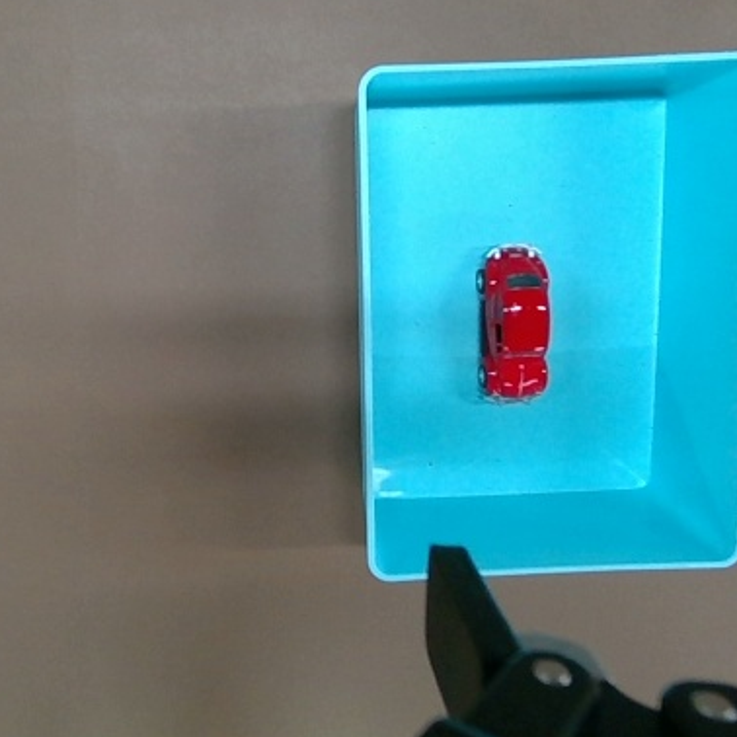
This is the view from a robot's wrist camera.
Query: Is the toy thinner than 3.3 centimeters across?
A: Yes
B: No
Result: B
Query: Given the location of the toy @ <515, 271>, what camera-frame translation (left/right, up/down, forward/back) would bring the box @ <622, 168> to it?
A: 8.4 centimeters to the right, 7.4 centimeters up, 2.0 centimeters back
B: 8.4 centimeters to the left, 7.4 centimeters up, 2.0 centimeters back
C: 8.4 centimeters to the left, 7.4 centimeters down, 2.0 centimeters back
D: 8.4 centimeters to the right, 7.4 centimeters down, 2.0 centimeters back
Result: C
